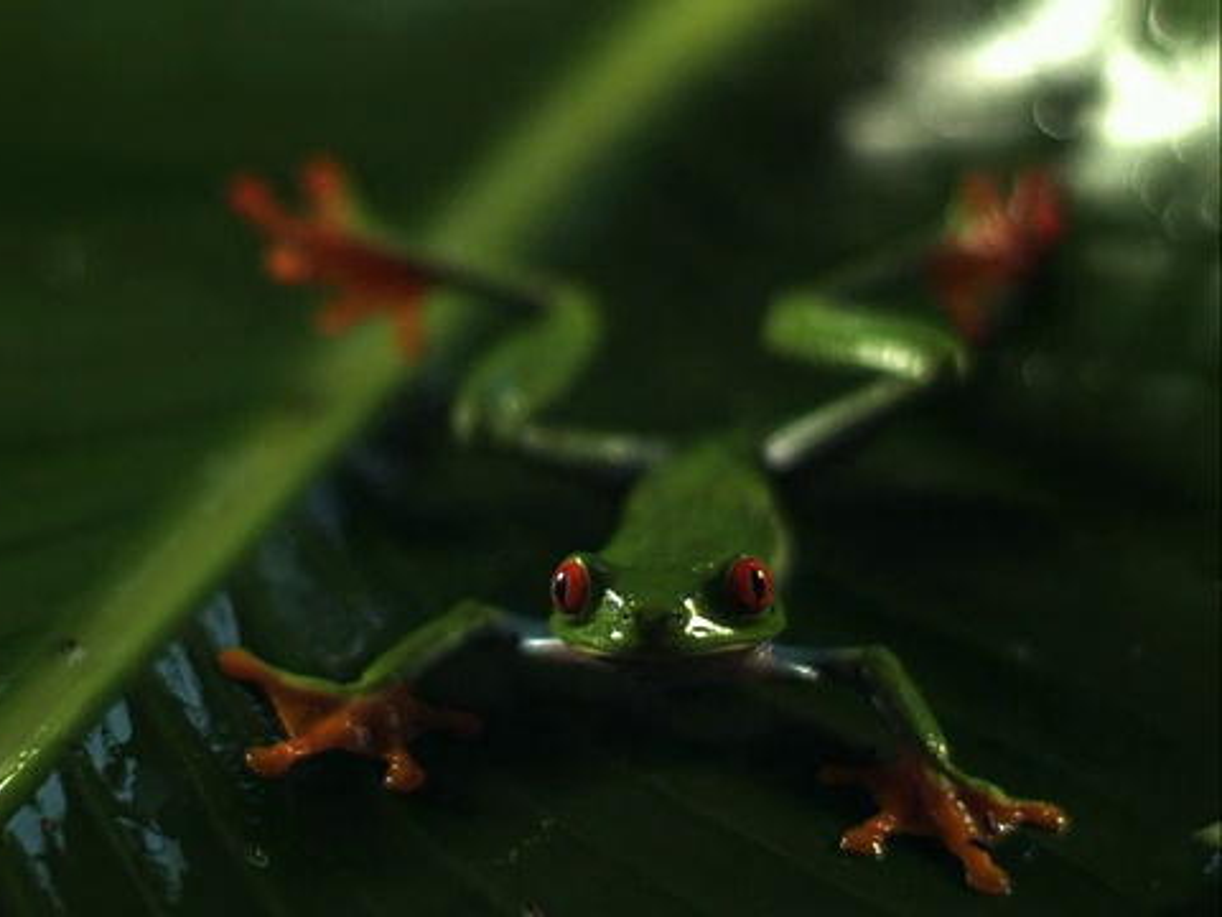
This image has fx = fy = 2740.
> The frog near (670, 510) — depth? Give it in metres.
0.22 m
